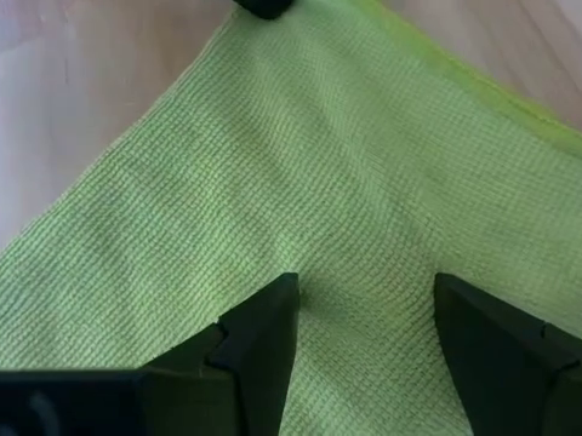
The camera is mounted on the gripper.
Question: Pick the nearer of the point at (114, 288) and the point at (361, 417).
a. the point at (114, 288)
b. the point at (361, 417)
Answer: b.

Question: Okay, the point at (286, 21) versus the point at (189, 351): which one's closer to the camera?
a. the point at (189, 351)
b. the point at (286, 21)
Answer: a.

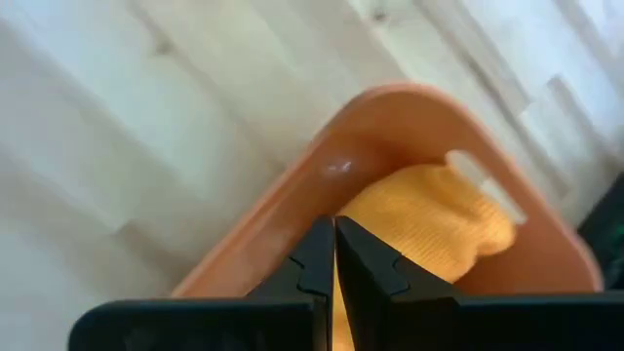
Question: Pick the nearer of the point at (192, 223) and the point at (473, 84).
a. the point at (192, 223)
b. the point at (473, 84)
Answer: a.

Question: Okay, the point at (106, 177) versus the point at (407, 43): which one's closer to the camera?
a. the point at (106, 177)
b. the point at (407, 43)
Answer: a.

